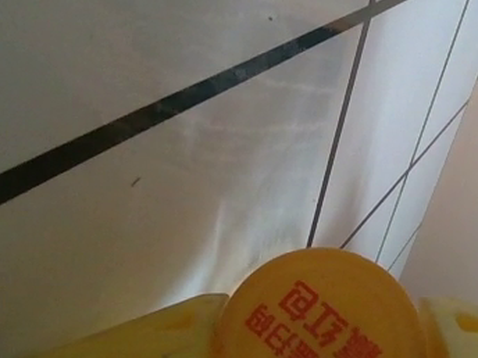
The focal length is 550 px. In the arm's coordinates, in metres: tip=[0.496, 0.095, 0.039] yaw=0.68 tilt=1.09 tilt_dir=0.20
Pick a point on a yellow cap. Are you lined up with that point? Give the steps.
Yellow cap: at (321, 355)
Spot straight below the gripper: (199, 250)
Gap right in the picture ≈ -0.008 m (measured parallel to the ground, though from here the point appears right of the landing spot)
Gap up in the picture ≈ 0.013 m (measured parallel to the ground, though from here the point appears below the landing spot)
Picture right, in the arm's axes = (cos(yaw), sin(yaw)) = (cos(0.68), sin(0.68)) = (0.778, 0.629)
Picture up, in the arm's axes = (-sin(yaw), cos(yaw)) = (-0.629, 0.778)
Move = gap right × picture right + gap up × picture up = -0.008 × (0.778, 0.629) + 0.013 × (-0.629, 0.778) = (-0.014, 0.005) m
New position = tip + move = (0.496, 0.095) + (-0.014, 0.005) = (0.482, 0.100) m
Length of the move = √((-0.014)² + 0.005²) = 0.015 m
Lined up (within 0.02 m)? 0.015 < 0.02, so yes
